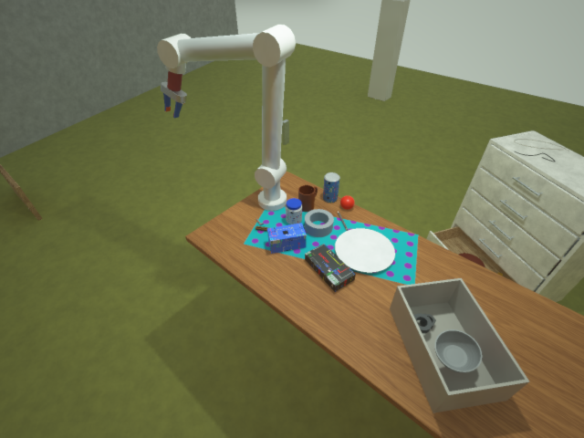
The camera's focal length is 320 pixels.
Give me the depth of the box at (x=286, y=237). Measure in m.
About 1.16 m from the camera.
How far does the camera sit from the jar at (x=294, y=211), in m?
Roughly 1.26 m from the viewpoint.
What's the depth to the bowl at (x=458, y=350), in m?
Maybe 0.84 m.
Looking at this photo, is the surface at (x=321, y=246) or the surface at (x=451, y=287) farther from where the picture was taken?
The surface at (x=321, y=246) is the farther one.
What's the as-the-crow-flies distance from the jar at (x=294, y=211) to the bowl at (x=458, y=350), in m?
It comes to 0.71 m.
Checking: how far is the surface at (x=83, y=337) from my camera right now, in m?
Estimated at 1.77 m.
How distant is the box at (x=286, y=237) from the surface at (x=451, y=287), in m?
Close to 0.56 m.
